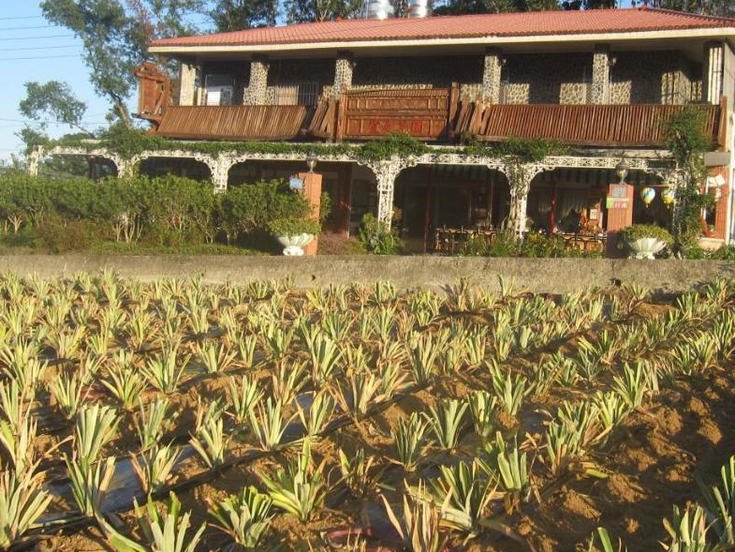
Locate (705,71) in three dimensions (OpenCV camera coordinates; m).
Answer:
(7.04, -4.25, 19.34)

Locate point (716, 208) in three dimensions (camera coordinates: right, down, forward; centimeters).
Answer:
(723, -139, 1934)

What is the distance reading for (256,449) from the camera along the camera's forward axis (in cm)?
533

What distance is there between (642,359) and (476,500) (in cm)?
343

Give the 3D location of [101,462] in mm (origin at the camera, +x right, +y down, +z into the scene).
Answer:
(-1316, 921, 4873)

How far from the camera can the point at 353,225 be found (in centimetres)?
2368

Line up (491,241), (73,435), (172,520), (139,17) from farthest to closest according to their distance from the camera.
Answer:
(139,17), (491,241), (73,435), (172,520)

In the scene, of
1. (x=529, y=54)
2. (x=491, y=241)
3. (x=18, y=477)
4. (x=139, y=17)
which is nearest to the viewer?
(x=18, y=477)

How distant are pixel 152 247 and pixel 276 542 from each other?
48.4 ft

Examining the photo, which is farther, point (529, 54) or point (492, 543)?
point (529, 54)

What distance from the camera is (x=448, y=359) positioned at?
746 cm

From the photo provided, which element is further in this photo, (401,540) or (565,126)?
(565,126)

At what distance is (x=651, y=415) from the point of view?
19.2 feet

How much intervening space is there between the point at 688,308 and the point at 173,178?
12.3 m

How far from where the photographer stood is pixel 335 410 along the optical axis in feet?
20.6

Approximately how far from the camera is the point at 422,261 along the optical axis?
44.7ft

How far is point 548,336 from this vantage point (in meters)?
8.72

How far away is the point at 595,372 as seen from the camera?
22.7 feet

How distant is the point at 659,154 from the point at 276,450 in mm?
14312

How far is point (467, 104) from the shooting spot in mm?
20384

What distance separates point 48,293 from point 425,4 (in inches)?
796

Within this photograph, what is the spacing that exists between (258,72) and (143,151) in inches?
146
